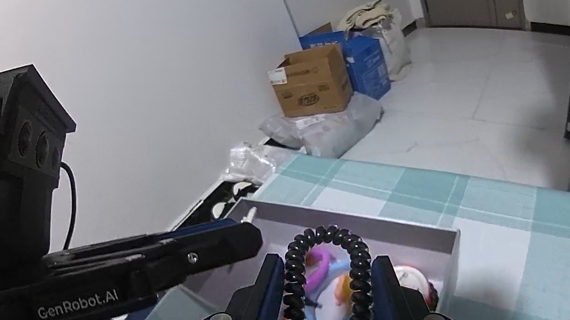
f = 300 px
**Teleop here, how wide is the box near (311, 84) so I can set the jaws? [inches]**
About 11.3 inches across.

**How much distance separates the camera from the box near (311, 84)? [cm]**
Estimated at 105.7 centimetres.

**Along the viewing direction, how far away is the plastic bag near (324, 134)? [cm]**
Roughly 104.2 centimetres.

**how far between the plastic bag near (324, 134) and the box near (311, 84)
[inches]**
Roughly 7.9 inches.

